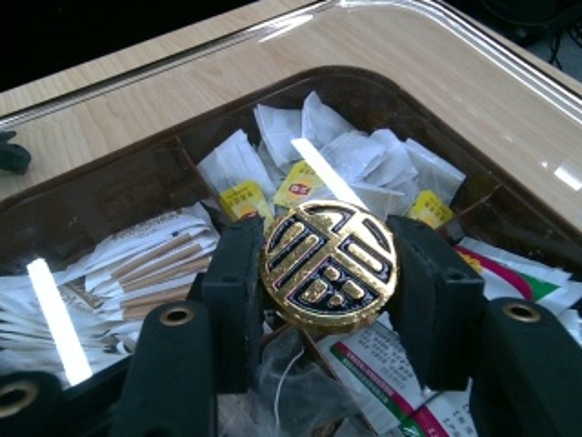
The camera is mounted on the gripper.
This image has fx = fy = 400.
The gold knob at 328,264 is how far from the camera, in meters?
about 0.091 meters

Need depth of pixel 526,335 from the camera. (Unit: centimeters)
about 6.2 centimeters

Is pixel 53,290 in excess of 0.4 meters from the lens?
no

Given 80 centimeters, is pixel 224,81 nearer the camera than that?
yes

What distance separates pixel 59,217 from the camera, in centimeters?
about 21.4 centimeters

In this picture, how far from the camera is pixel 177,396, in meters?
about 0.051 meters

